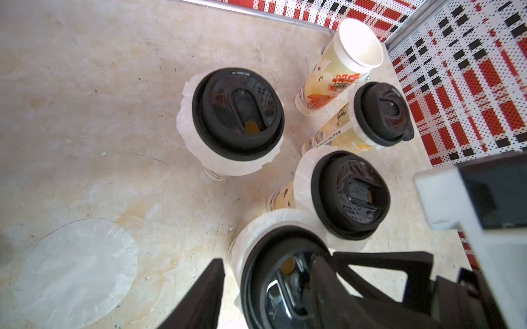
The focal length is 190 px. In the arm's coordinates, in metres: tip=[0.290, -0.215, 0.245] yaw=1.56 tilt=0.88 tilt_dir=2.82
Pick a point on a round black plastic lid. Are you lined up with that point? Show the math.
Round black plastic lid: at (350, 193)
Where the gripper would land, going straight down: (239, 255)
Error right in the picture: about 0.100 m
Error up in the picture: about 0.050 m
Picture right, in the arm's axes = (cos(yaw), sin(yaw)) = (cos(1.56), sin(1.56)) = (0.011, 1.000)
Picture up, in the arm's axes = (-sin(yaw), cos(yaw)) = (-1.000, 0.011)
Move = error right * picture right + error up * picture up = 0.100 * (0.011, 1.000) + 0.050 * (-1.000, 0.011) = (-0.049, 0.101) m
Target = tip + move = (0.290, -0.215) + (-0.049, 0.101) = (0.241, -0.114) m
Length of the move = sqrt((-0.049)^2 + 0.101^2) = 0.112 m
Lined up (within 0.02 m)? 0.112 >= 0.02, so no
